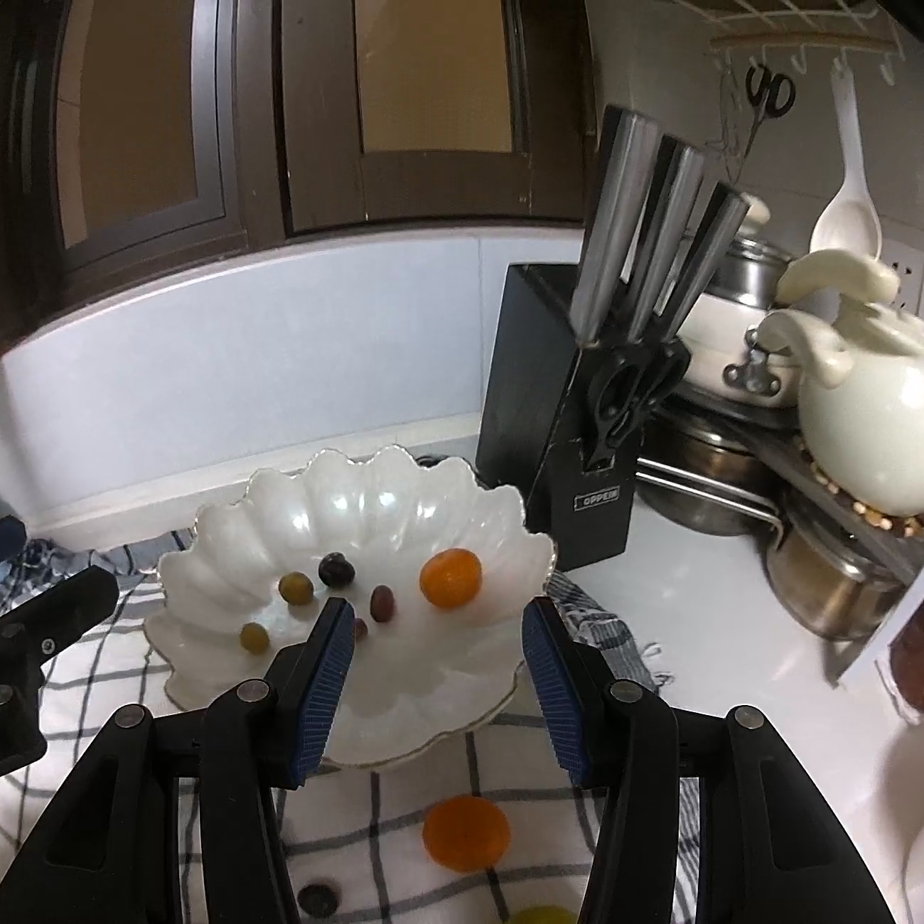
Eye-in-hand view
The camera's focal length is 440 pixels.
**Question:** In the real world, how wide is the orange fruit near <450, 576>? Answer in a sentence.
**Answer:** The real-world width of the orange fruit near <450, 576> is close to 47 millimetres.

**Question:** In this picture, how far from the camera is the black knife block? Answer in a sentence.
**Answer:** The black knife block lies at roughly 302 millimetres from the camera.

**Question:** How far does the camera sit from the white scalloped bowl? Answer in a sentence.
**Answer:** From the viewpoint of this photo, the white scalloped bowl is 272 millimetres away.

